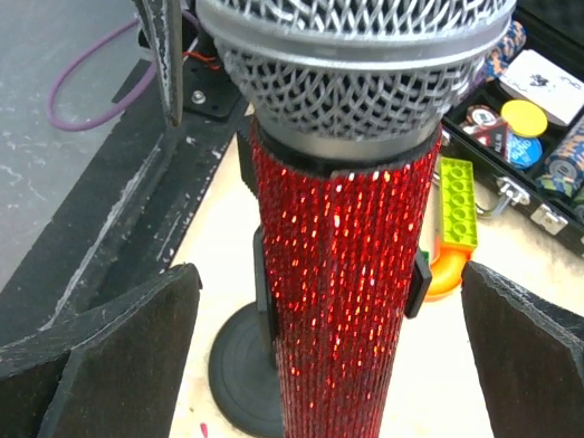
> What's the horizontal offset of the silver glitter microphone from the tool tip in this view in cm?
right 0.5
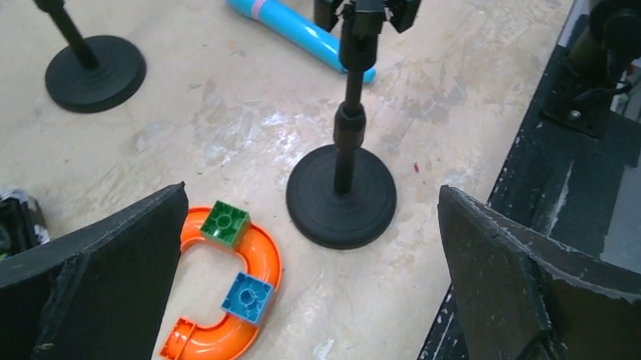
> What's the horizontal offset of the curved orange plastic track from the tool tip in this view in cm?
left 10.9
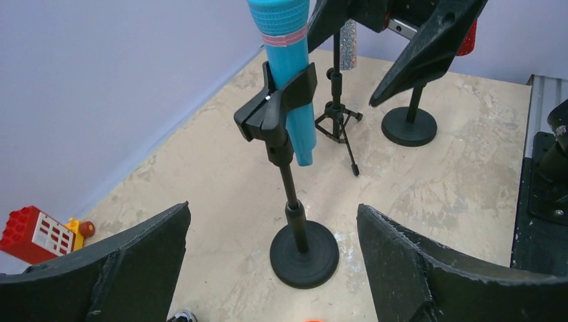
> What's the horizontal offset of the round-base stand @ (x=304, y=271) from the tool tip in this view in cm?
right 3.2
